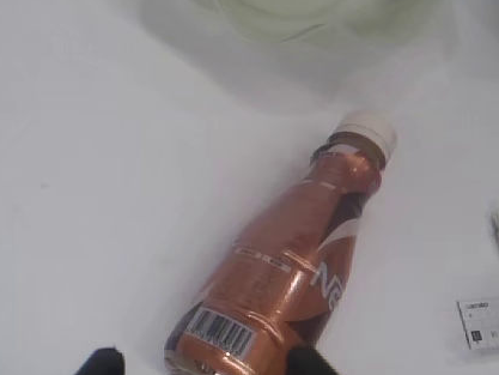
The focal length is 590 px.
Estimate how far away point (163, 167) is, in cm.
32.2
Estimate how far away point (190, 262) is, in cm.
30.5
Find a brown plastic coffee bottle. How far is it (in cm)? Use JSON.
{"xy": [269, 301], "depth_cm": 24.3}
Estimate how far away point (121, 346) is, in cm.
28.5
